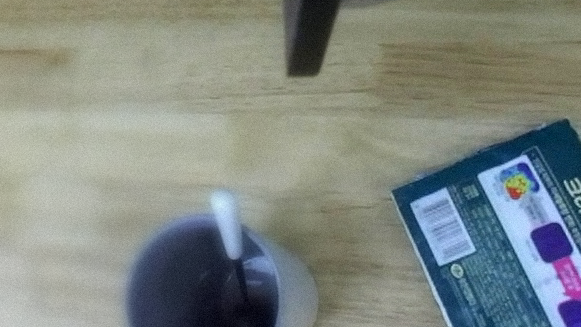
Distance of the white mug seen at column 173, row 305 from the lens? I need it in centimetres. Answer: 40 cm
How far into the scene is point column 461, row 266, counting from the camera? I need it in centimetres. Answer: 42 cm
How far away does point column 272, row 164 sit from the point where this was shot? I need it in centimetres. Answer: 49 cm
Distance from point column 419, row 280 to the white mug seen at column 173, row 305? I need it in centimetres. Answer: 15 cm
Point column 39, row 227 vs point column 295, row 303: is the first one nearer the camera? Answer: no
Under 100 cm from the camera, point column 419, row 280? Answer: yes
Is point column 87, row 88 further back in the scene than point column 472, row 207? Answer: yes
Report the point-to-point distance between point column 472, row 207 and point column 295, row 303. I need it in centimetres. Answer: 12 cm
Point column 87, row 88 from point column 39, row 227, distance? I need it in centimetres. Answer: 11 cm
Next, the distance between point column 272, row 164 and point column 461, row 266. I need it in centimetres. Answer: 14 cm
